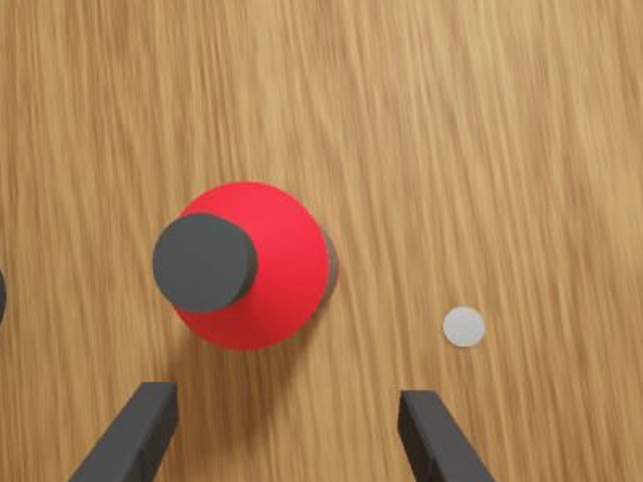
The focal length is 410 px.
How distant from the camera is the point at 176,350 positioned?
0.273m

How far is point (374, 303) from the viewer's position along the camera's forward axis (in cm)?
26.4

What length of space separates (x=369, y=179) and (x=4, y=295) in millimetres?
275

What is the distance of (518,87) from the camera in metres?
0.267

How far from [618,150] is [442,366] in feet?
0.535

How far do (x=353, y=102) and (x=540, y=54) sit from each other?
11.5 centimetres

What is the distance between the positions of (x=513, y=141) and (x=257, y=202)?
0.184 metres

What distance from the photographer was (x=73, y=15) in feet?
0.980

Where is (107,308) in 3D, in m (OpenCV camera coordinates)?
(-0.151, 0.048, 0.280)

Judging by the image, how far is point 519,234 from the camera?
26.0 cm

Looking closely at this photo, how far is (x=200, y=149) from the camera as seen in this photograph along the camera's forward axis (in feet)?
0.926

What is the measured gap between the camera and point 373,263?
26.6 cm

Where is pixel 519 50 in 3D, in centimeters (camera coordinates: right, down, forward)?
(12.0, -11.6, 26.8)

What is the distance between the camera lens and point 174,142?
28.4 cm
